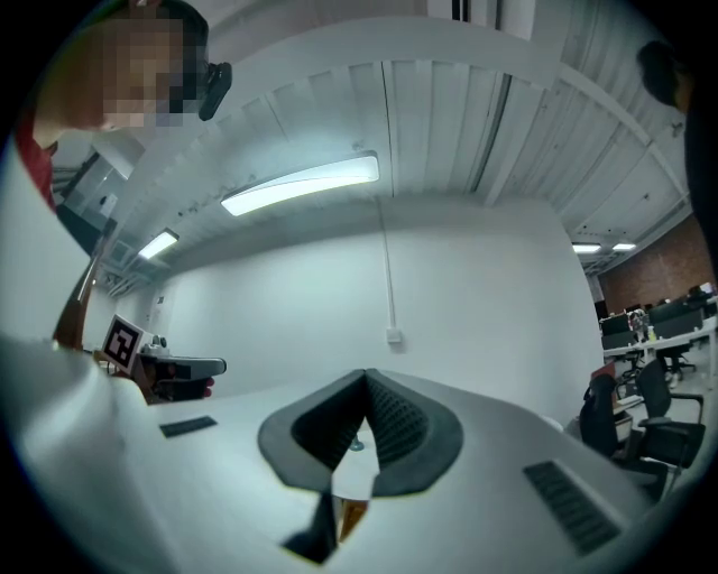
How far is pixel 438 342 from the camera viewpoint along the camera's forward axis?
1.05 meters

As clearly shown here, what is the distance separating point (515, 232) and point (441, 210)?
74.4 cm

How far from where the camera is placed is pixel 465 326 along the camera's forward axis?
3.438ft

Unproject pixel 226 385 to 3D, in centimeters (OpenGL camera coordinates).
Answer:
(-127.4, -93.4, -118.2)

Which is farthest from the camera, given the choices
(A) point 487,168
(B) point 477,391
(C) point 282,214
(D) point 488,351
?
(C) point 282,214

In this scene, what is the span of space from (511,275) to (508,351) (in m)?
0.60

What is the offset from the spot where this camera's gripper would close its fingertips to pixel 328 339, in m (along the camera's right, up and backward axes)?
(-0.246, -0.343, -1.084)

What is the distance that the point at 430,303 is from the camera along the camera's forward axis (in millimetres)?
1153

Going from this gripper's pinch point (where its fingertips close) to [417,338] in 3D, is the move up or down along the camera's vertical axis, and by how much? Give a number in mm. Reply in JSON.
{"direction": "down", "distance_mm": 306}

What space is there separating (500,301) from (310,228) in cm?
180.1

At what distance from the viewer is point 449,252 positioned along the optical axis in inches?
49.76

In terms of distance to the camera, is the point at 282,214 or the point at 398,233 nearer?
the point at 398,233

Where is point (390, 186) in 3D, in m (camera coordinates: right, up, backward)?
(0.268, 0.941, -1.471)

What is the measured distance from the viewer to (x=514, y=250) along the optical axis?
116.2 cm

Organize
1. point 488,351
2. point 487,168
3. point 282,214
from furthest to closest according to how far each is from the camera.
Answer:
point 282,214
point 487,168
point 488,351

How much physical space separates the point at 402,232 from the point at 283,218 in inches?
53.01

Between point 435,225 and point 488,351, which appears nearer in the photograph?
point 488,351

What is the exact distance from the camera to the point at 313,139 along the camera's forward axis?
39.44 inches

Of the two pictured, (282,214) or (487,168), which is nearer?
(487,168)

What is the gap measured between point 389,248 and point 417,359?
2.870 feet

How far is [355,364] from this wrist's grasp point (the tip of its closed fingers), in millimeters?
1104

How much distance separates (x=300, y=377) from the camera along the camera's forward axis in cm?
112.0

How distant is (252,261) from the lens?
1.62 meters

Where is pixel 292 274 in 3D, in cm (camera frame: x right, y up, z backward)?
(-63.6, 9.9, -145.6)

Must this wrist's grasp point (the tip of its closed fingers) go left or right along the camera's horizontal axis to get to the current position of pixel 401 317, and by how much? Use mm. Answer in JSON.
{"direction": "right", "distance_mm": 274}

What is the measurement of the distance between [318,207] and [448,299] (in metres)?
1.54

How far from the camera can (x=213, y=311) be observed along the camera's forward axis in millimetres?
1504
